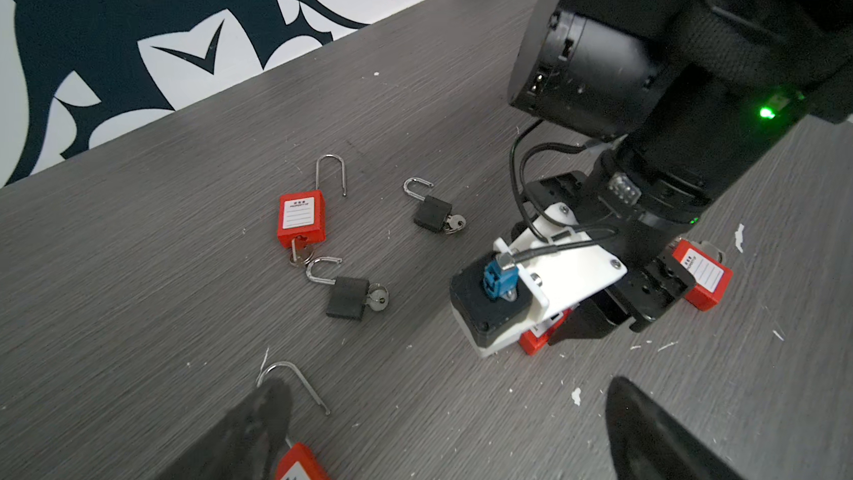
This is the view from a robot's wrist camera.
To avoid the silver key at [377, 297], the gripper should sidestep right.
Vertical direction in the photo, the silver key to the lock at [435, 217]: up.
